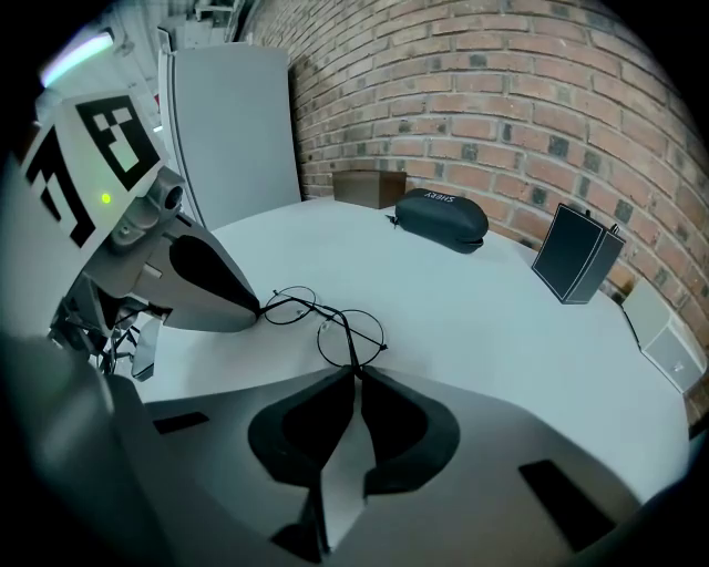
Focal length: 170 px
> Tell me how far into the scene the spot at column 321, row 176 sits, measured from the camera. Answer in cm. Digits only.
71.4
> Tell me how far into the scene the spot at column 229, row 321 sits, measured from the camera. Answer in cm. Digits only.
11.4
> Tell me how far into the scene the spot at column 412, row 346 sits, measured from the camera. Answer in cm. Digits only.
12.8
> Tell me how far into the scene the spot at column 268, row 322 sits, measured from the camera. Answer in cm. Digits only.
15.0
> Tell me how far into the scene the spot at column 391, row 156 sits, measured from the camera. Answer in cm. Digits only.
43.6
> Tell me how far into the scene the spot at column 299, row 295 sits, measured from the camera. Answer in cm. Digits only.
17.9
